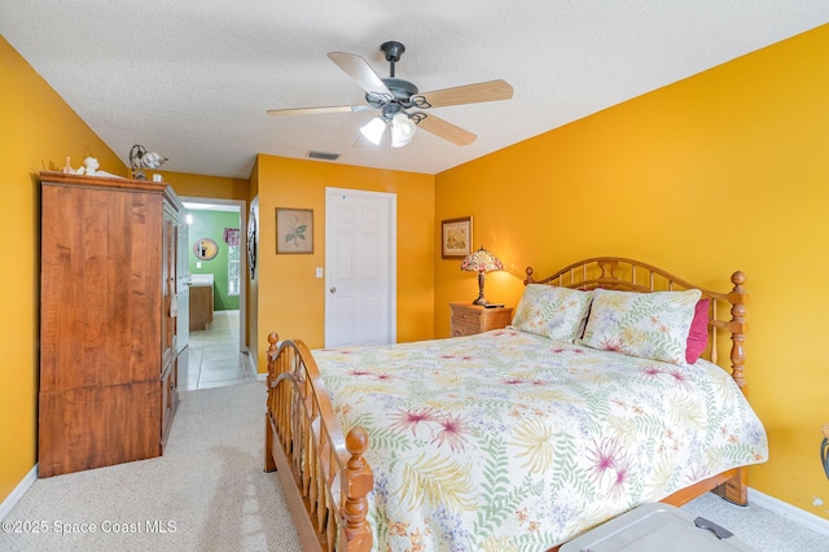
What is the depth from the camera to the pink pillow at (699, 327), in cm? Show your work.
Opposite edges: (702, 298), (694, 363)
True size across the line of sight ≈ 37.0 cm
Size in the image = √((702 − 694)² + (363 − 298)²) = 65 px
Focal length ≈ 400 px
Depth = focal length × true size ÷ size in the image = 400 × 37.0 ÷ 65 = 227.7 cm
